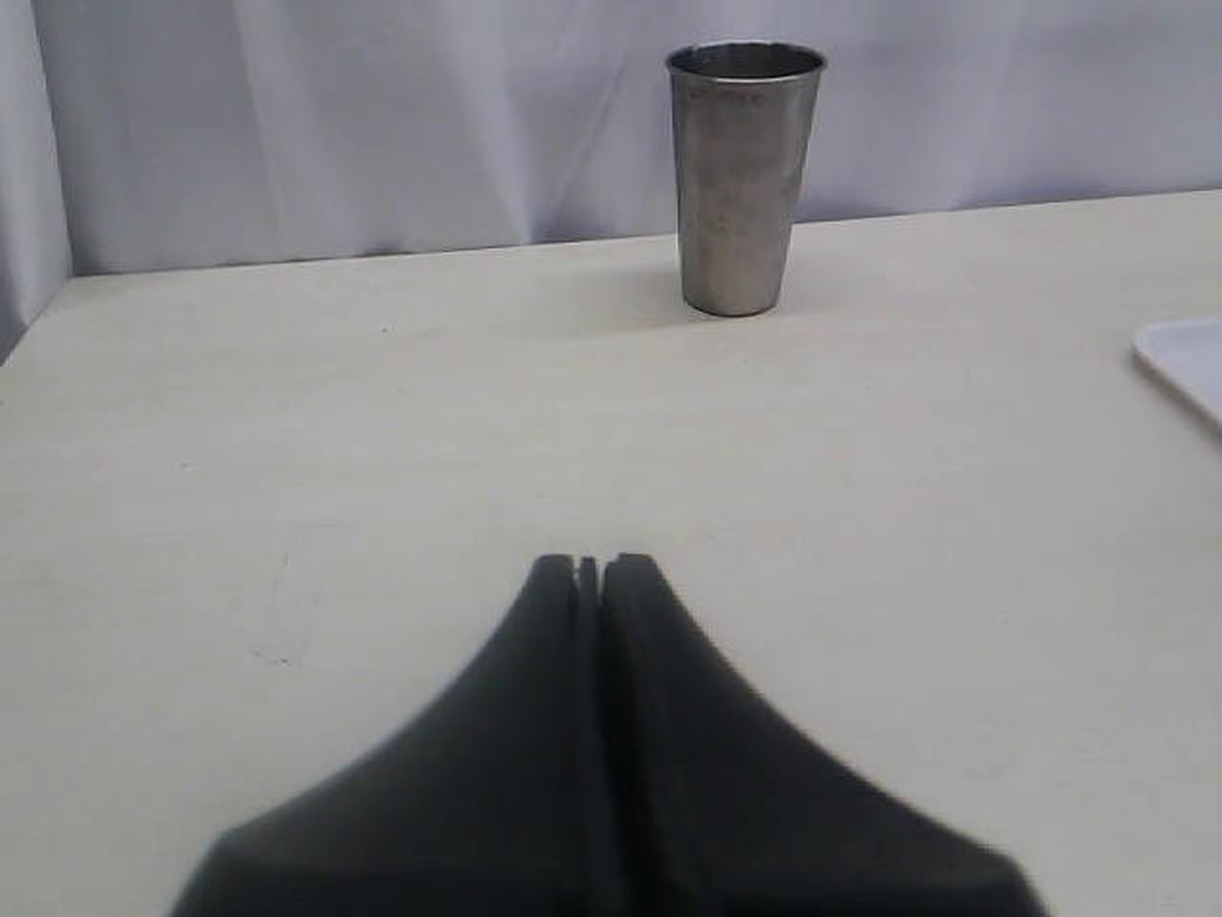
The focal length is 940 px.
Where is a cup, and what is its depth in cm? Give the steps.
Pixel: (741, 174)
Edge pixels: (745, 41), (745, 316)
Size in pixels = 316 - 41 = 275 px
Actual size ≈ 15.9 cm
Distance = focal length × actual size / size in pixels = 940 × 15.9 / 275 = 54.3 cm
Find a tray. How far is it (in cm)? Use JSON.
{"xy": [1188, 360], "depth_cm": 51.5}
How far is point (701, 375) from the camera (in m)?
0.519
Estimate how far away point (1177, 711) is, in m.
0.323
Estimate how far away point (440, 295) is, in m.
0.613
